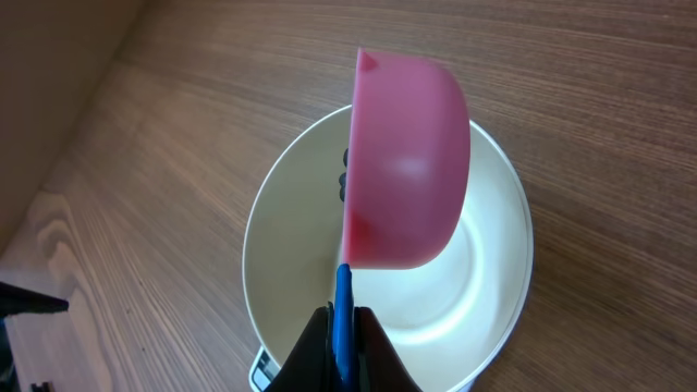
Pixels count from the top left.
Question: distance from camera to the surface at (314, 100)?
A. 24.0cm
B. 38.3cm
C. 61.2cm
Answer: B.

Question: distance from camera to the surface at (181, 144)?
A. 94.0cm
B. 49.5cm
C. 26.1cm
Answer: B.

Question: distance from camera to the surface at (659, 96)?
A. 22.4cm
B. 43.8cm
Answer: A.

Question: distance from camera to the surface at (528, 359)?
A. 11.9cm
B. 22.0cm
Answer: B.

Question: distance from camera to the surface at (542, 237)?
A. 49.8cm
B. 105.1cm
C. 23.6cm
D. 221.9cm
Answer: C.

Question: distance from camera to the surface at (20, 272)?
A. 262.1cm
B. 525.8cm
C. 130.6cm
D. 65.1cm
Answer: D.

